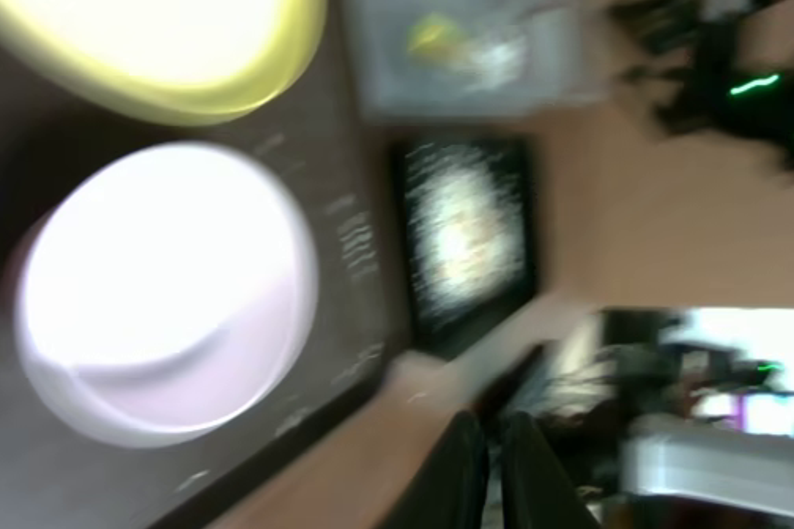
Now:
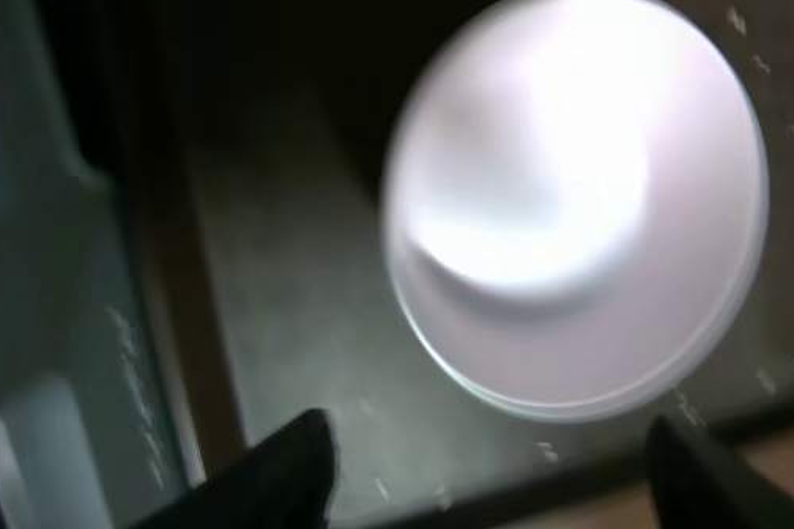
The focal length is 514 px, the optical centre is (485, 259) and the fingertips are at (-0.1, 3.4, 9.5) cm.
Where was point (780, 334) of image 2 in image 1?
[345, 342]
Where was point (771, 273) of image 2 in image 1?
[331, 301]
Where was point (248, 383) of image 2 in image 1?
out of view
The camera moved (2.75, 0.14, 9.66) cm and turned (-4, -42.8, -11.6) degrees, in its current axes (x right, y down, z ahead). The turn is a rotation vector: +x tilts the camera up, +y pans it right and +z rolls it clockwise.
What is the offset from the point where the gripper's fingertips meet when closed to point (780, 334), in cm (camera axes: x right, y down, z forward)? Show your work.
In image 1: (345, 342)
Lens distortion: too large to triangulate
Depth ≈ 24.2 cm
Right of the camera = (x − centre x) × depth ÷ focal length = (780 − 485) × 24.2 ÷ 514 = 13.9 cm
Down from the camera = (y − centre y) × depth ÷ focal length = (334 − 259) × 24.2 ÷ 514 = 3.5 cm
From the fingertips = (right, down, depth) − fingertips = (13.9, 3.5, 24.2) − (-0.1, 3.4, 9.5) = (14.0, 0.1, 14.7) cm
Would the fingertips close on that exact spot? no
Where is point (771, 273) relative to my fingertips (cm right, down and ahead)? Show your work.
In image 1: (331, 301)
Lens distortion: small, but the shift is too small to rely on once the turn is undone
Depth ≈ 23.2 cm
Right of the camera = (x − centre x) × depth ÷ focal length = (771 − 485) × 23.2 ÷ 514 = 12.9 cm
Down from the camera = (y − centre y) × depth ÷ focal length = (273 − 259) × 23.2 ÷ 514 = 0.6 cm
From the fingertips = (right, down, depth) − fingertips = (12.9, 0.6, 23.2) − (-0.1, 3.4, 9.5) = (13.0, -2.8, 13.7) cm
Would the fingertips close on that exact spot? no
